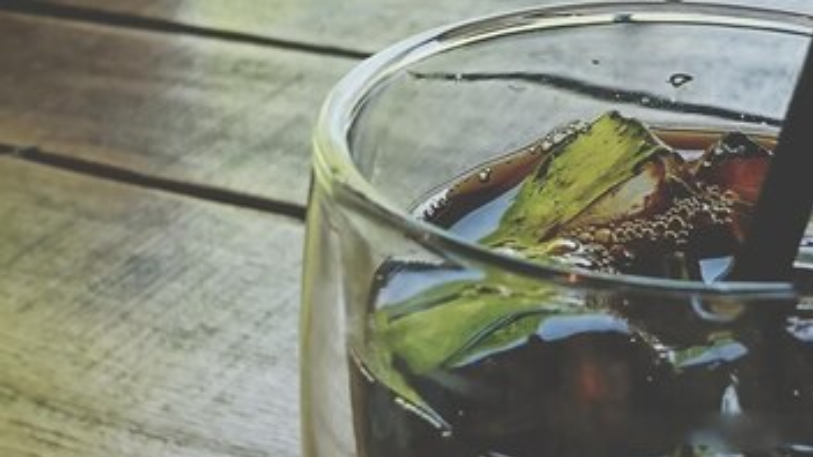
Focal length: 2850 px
The spot at (248, 405) vs the spot at (467, 171): is the first one nearer the camera? True or false? Answer: false
Is the ice cube at pixel (592, 188) or the spot at (17, 421) the nearer one? Answer: ice cube at pixel (592, 188)
Say which is nearer to the lens: the glass rim or the spot at (112, 308). Answer: glass rim
how far is it the glass rim at pixel (680, 12) to the ice cube at pixel (592, 188)
[millimetres] Answer: 26
